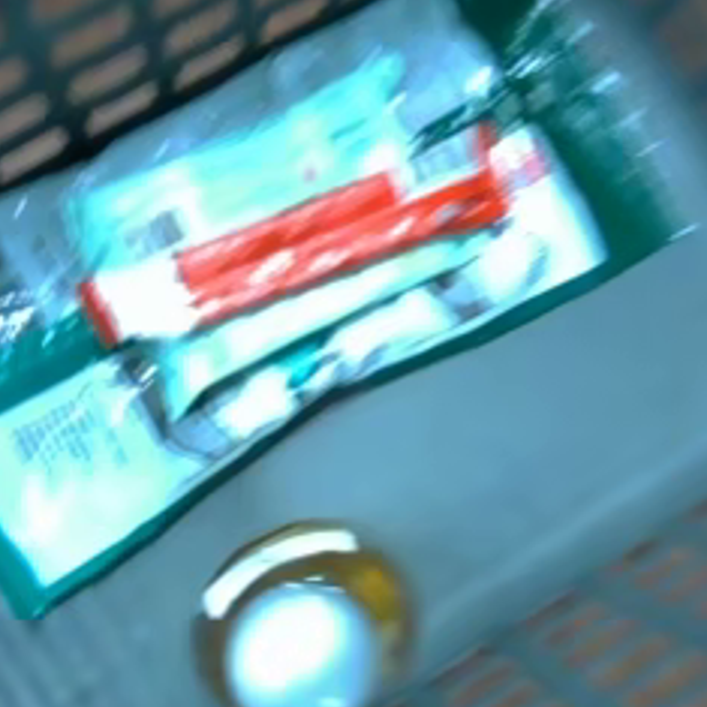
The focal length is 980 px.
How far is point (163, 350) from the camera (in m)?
0.34
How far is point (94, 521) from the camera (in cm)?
33.9
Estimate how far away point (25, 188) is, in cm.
34.0
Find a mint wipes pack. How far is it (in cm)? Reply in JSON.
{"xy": [377, 200], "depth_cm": 34.4}
